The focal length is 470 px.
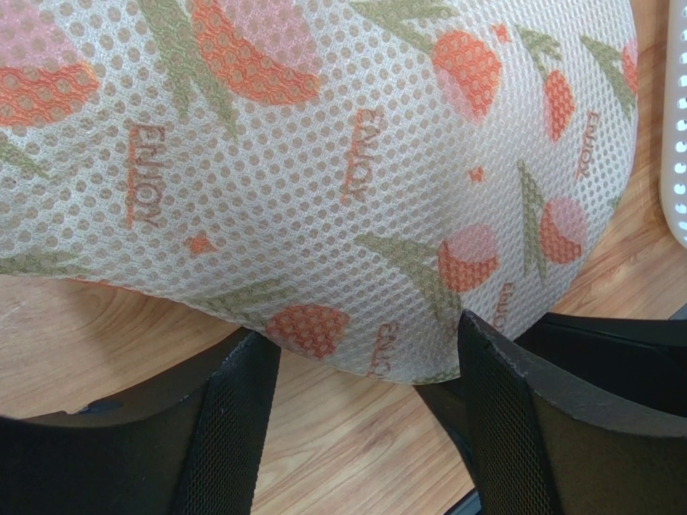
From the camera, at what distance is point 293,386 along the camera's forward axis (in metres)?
0.168

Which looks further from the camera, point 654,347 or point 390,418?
point 390,418

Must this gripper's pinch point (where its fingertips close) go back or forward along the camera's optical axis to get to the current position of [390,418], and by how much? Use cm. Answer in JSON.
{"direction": "forward", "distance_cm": 4.2}

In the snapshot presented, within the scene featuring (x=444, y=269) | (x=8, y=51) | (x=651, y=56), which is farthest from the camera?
(x=651, y=56)

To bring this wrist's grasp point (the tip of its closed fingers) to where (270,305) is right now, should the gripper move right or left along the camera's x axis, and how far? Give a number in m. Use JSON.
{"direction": "left", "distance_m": 0.026}

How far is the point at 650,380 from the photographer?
0.154m

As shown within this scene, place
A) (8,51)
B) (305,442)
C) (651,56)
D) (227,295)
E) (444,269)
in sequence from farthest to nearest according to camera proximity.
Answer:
(651,56) > (305,442) > (444,269) > (227,295) > (8,51)

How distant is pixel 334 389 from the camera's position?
17.7 cm

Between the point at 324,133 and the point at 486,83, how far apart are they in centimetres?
5.2

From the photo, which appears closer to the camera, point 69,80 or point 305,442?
point 69,80

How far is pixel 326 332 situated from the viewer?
123mm

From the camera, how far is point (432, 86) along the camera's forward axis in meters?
0.116

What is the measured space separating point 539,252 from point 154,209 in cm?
12.0

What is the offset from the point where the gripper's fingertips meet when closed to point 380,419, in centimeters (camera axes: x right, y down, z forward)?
(0.7, 4.6, 4.0)

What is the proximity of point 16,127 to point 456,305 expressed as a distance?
0.370 feet

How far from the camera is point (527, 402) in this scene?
0.266 feet

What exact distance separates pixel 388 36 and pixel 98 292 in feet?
0.344

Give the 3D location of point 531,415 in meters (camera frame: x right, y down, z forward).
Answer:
(0.033, 0.027, 0.078)

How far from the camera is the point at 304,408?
0.562 ft

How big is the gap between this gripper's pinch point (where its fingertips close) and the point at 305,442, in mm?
59

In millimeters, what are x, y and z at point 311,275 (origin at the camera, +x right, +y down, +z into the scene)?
(-8, 4, 114)

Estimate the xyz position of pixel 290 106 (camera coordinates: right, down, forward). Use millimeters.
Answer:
(-11, -33, 102)

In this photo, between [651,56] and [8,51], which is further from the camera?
[651,56]

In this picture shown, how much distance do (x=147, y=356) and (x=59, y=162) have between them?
73 millimetres

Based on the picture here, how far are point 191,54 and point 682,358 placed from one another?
16.5 cm

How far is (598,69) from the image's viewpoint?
15.3cm

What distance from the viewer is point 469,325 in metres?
0.129
